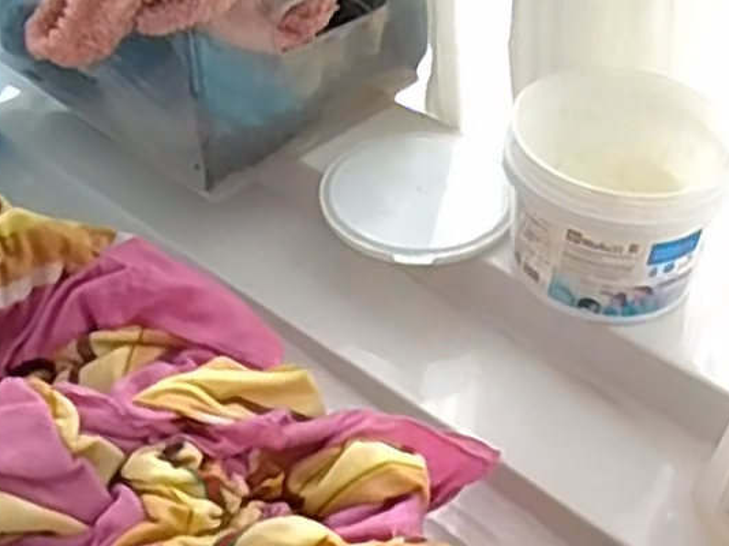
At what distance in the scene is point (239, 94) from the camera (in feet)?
2.005

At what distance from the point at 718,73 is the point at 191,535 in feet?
1.210

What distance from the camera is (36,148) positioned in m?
0.846

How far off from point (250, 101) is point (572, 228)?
21.6 centimetres

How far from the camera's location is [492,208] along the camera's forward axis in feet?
2.170

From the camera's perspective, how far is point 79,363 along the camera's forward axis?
0.527 metres

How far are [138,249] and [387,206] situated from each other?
0.176 meters

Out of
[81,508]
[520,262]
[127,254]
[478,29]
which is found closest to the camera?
[81,508]

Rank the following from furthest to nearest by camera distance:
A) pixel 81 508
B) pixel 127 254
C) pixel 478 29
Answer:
1. pixel 478 29
2. pixel 127 254
3. pixel 81 508

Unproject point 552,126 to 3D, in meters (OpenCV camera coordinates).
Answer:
(0.114, -0.089, 0.616)

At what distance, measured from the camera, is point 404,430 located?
1.573ft

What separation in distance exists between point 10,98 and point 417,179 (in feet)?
1.248

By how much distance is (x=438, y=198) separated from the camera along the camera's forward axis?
664 millimetres

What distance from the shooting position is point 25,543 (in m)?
0.394

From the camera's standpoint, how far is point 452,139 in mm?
711

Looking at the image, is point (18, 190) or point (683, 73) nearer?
point (683, 73)

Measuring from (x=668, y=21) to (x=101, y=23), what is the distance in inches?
12.29

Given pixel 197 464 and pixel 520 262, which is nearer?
pixel 197 464

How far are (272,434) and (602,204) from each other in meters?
0.211

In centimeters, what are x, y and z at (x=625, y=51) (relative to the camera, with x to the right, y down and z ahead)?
(15.2, -12.9, 58.1)

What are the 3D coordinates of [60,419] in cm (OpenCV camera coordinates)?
(-11.6, 5.6, 40.7)

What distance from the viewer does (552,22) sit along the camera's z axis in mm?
578

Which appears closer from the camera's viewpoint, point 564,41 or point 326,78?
point 564,41
